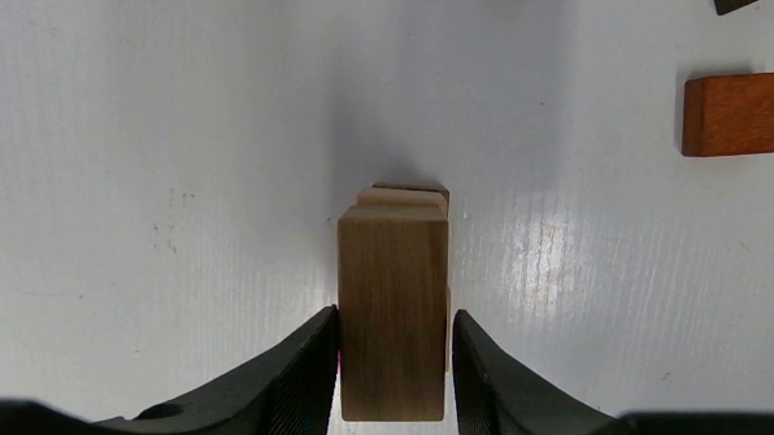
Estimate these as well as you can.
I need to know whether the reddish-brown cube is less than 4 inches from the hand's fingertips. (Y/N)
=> N
